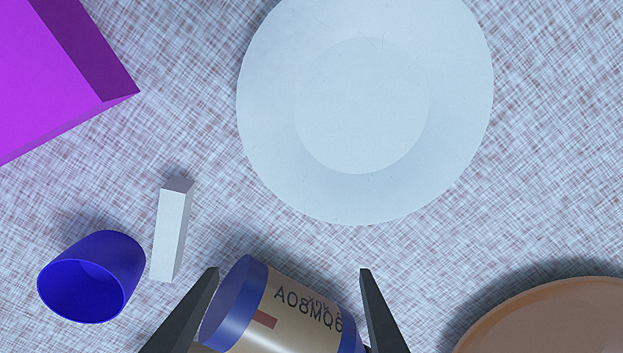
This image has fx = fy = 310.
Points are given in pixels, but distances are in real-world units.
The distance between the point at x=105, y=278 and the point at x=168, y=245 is 75 mm.
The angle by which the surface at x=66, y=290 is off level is 87°.
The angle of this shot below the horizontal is 67°.
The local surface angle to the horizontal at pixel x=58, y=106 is 0°.
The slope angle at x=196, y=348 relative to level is 90°.
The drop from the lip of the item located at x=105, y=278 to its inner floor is 34 mm.
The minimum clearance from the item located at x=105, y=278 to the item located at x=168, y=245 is 8 mm.
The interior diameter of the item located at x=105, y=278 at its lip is 52 mm.
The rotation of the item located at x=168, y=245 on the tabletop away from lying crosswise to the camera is 73°.
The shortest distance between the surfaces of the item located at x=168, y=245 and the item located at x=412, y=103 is 45 mm.
